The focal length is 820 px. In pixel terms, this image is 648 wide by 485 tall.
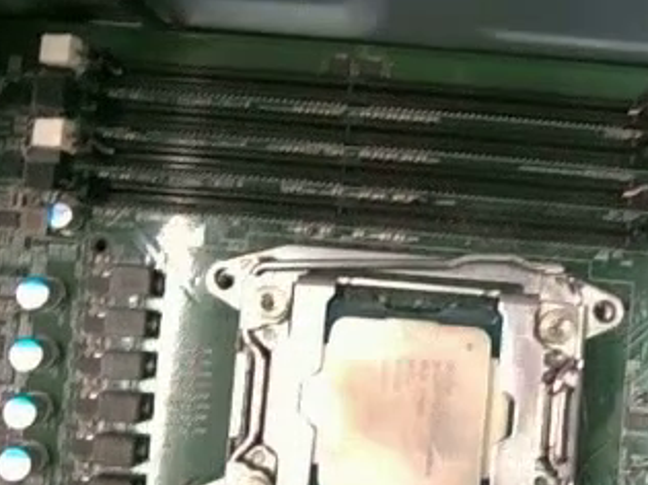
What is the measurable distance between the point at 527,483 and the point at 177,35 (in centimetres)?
14.1

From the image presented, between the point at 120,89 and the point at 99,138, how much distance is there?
1.4 cm

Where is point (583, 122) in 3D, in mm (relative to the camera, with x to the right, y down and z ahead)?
(64, -30, 202)

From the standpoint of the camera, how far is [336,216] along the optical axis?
0.203 meters

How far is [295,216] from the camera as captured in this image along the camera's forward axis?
20.5cm

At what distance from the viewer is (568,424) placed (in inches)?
7.46

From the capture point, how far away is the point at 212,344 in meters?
0.203

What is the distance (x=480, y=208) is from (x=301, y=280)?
1.87 inches

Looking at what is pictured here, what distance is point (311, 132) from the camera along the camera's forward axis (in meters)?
0.207

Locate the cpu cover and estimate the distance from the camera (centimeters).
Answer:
(540,395), 18.9 centimeters

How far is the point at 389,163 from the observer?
0.668 ft

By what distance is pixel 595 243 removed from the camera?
19.8cm

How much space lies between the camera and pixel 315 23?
21.0 centimetres

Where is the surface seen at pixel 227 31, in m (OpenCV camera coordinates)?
(-0.024, -0.053, 0.214)
